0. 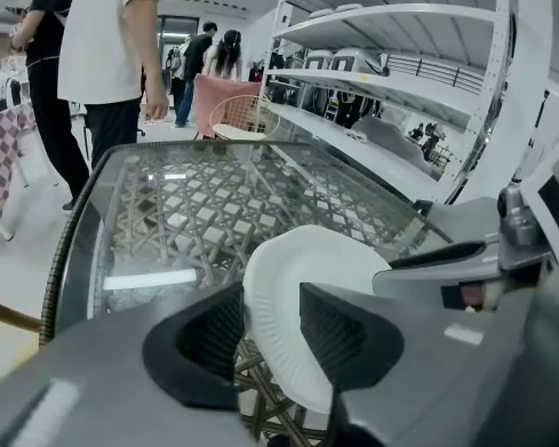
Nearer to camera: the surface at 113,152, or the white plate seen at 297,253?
the white plate seen at 297,253
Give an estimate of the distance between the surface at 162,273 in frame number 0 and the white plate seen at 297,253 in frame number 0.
13.3 cm
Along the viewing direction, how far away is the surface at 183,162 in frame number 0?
30.2 cm
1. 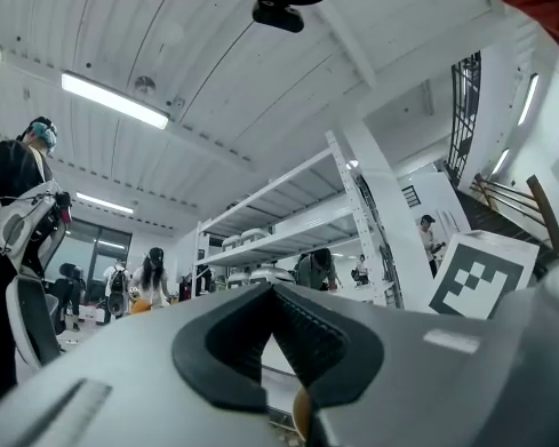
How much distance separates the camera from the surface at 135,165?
216.6 cm
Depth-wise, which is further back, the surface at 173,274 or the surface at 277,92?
the surface at 173,274
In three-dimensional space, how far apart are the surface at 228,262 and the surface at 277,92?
192.4 cm
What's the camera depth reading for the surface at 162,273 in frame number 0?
15.0 cm
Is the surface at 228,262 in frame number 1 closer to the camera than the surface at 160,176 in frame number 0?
no
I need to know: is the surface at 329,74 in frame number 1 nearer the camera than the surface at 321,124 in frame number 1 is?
yes
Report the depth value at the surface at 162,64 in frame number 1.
98.5 cm
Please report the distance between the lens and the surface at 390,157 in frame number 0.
101.4 cm
